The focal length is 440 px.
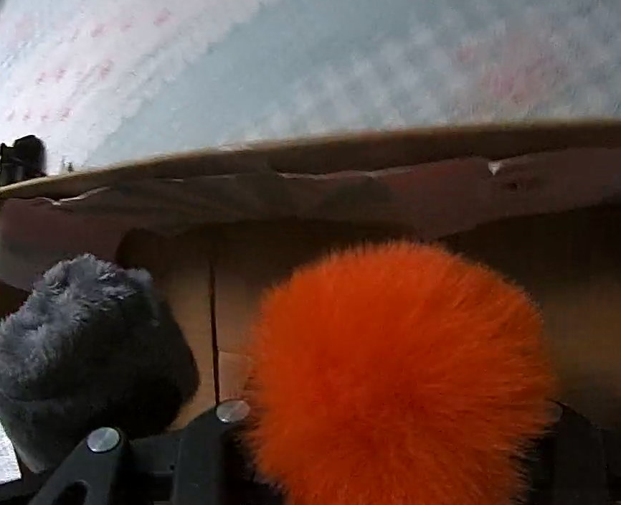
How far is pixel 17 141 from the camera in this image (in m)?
0.322

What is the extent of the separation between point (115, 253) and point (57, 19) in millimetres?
272

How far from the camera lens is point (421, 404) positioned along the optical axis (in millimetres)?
69

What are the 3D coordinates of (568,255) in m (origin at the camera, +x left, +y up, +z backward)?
(-0.108, -0.003, -0.163)

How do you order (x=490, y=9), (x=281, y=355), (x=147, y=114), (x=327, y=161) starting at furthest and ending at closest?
(x=147, y=114) → (x=490, y=9) → (x=327, y=161) → (x=281, y=355)

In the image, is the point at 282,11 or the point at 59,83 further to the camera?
the point at 59,83

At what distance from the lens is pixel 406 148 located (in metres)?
0.106

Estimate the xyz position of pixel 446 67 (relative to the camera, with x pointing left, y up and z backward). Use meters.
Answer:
(-0.064, 0.089, -0.192)

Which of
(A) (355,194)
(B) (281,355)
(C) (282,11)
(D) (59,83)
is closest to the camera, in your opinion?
(B) (281,355)

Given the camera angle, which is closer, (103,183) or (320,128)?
(103,183)

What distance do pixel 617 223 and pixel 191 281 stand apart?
0.213m

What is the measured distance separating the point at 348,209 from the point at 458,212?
0.137 feet

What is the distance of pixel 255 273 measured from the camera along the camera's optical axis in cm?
21.8

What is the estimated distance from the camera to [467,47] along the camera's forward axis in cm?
18.8

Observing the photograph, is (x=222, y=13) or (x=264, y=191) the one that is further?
(x=222, y=13)

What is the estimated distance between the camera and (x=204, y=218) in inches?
8.30

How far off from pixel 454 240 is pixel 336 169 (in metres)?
0.081

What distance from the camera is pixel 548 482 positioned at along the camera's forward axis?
6.0 cm

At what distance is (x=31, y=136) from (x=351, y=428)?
0.383m

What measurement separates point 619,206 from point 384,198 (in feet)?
0.346

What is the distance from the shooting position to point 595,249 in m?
0.158

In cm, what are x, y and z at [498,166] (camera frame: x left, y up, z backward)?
(-4.9, 2.2, -10.6)

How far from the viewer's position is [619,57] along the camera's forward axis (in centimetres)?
15.6
